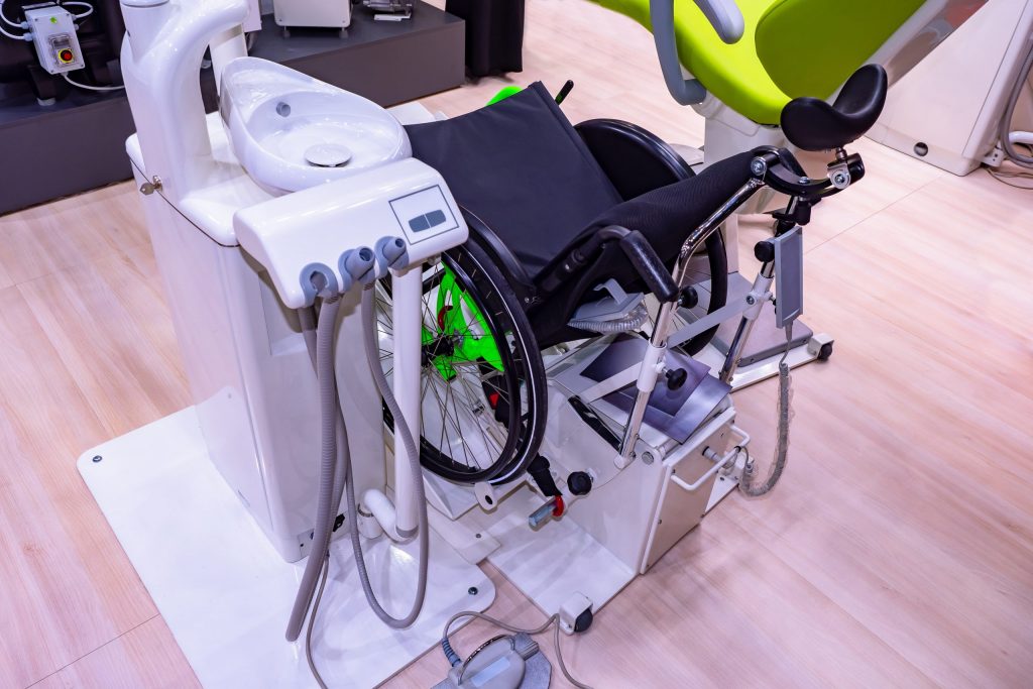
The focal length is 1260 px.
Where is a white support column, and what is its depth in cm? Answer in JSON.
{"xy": [406, 385], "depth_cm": 237.9}
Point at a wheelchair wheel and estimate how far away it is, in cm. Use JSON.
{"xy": [473, 371], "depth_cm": 282.1}
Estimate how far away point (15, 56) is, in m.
3.76
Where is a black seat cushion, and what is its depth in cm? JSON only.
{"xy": [657, 228], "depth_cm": 237.5}
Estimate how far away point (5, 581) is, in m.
2.75
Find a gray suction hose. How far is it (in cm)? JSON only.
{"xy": [417, 483], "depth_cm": 241.0}
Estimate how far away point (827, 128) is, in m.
2.23
